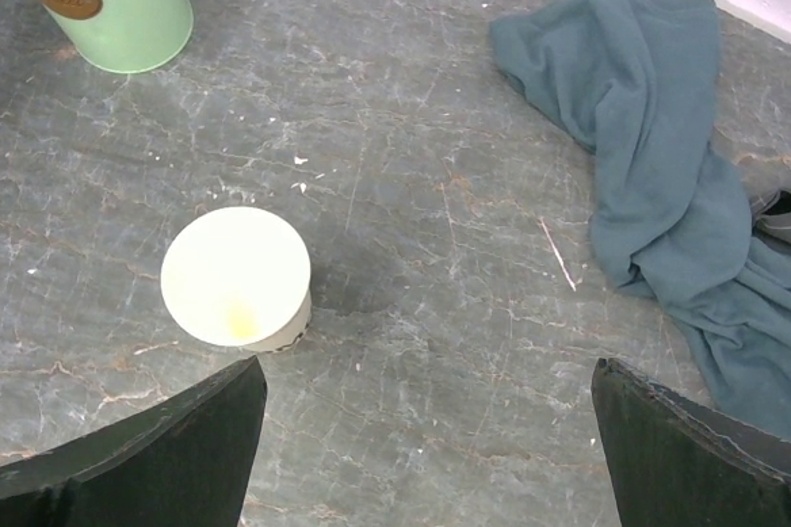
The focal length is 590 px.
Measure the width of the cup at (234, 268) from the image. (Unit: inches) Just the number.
3.4

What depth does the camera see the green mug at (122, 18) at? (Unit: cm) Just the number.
45.2

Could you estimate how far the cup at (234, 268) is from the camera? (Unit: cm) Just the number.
35.7

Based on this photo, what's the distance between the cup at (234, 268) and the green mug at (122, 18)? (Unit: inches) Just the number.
10.0

